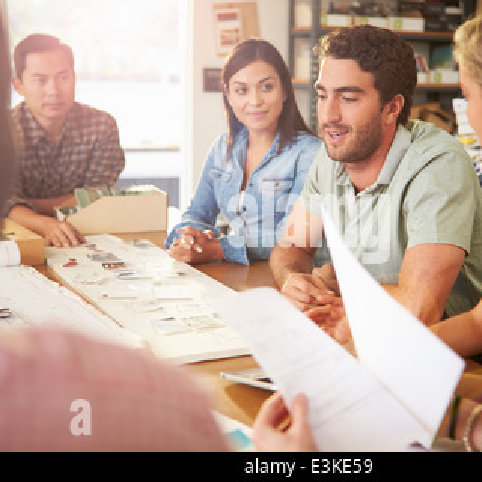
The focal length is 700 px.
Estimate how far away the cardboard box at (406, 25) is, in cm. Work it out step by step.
Opposite edges: (387, 23), (425, 25)
Real size ≈ 26.0 cm
Size in pixels = √((425 - 387)² + (25 - 23)²) = 38 px
Depth = focal length · real size / size in pixels = 700 · 26.0 / 38 = 478.9 cm
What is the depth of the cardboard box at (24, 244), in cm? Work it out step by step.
Opposite edges: (1, 231), (45, 254)
Real size ≈ 13.7 cm
Size in pixels = √((45 - 1)² + (254 - 231)²) = 50 px
Depth = focal length · real size / size in pixels = 700 · 13.7 / 50 = 191.8 cm
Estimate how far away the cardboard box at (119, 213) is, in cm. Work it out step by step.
Opposite edges: (57, 215), (168, 208)
Real size ≈ 38.3 cm
Size in pixels = √((168 - 57)² + (215 - 208)²) = 111 px
Depth = focal length · real size / size in pixels = 700 · 38.3 / 111 = 241.5 cm
